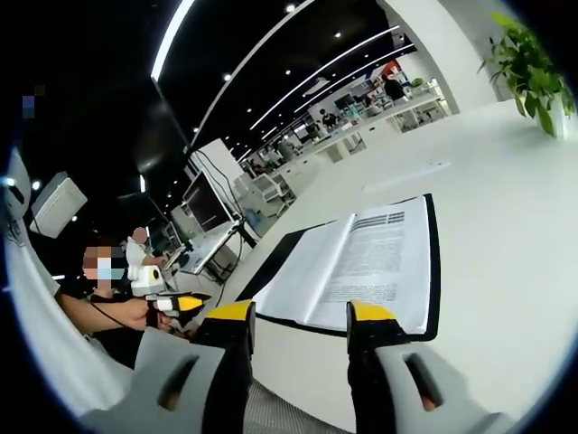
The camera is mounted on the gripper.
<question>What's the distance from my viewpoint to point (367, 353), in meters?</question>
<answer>Roughly 0.062 meters.</answer>
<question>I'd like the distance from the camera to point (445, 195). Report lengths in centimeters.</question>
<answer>Roughly 30.8 centimeters.</answer>
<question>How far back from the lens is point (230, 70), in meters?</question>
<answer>Roughly 2.388 meters.</answer>
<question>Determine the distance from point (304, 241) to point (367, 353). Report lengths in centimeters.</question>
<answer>Roughly 47.8 centimeters.</answer>
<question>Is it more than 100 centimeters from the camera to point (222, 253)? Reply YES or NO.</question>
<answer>YES.</answer>
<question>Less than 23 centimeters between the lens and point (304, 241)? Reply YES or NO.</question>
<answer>NO.</answer>
